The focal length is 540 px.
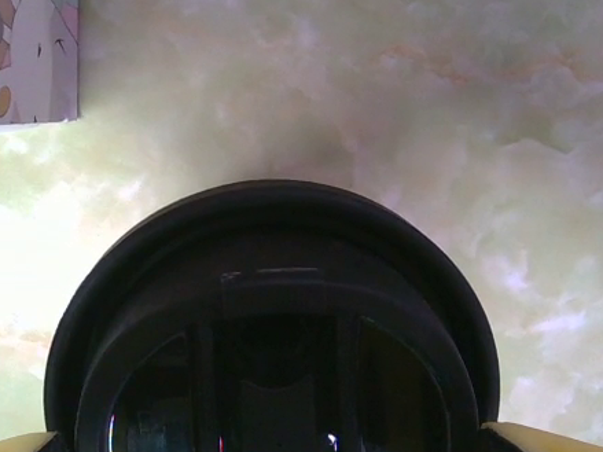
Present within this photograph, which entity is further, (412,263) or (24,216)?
(24,216)

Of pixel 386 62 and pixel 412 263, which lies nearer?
pixel 412 263

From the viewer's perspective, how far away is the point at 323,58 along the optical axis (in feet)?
0.65

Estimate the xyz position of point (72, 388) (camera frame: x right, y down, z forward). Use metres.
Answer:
(-0.044, 0.031, 0.099)

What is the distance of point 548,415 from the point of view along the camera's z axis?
23.8 centimetres

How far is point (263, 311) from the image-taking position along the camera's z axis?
0.09 m

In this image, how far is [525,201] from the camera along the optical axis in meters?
0.22

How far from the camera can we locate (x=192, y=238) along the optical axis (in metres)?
0.10

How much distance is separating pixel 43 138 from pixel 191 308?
0.14 m

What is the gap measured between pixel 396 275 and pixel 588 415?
19.0 centimetres

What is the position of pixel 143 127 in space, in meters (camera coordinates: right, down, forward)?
(-0.058, -0.037, 0.195)

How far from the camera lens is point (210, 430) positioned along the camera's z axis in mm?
91

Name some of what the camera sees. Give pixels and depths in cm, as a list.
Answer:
- coffee (271,326): 9.0 cm

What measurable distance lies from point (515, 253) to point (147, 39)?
0.538ft

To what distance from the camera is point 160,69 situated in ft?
0.63

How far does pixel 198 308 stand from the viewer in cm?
8.6

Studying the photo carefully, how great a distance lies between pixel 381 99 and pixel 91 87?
0.350 feet

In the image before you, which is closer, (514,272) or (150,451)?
(150,451)
